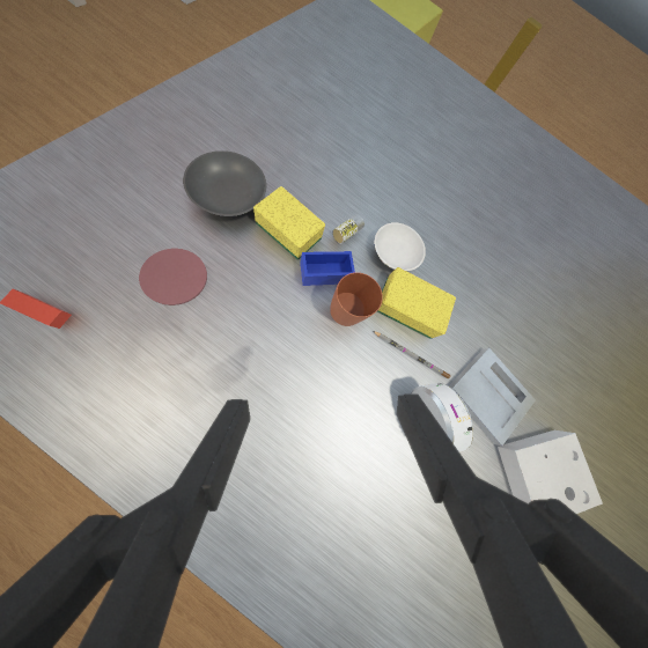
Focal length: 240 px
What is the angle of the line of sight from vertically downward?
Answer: About 18 degrees
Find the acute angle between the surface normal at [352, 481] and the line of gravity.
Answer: About 0 degrees
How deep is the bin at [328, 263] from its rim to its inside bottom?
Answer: About 2.8 cm
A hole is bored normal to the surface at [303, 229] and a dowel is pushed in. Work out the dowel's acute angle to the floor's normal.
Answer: About 0 degrees
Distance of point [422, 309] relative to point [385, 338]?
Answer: About 7.0 cm
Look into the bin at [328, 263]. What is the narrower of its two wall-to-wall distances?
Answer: About 3.1 cm
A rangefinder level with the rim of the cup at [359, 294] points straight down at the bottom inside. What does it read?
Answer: About 5.8 cm
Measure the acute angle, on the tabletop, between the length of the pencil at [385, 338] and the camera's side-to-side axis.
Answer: About 29 degrees
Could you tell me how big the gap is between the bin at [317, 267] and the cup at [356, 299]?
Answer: About 1.5 cm
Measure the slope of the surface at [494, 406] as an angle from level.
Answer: About 2 degrees
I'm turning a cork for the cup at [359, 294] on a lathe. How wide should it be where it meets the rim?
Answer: About 6.1 cm
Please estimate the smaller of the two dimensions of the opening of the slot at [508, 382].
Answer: About 1.6 cm
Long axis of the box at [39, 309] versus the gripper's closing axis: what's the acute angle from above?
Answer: About 26 degrees
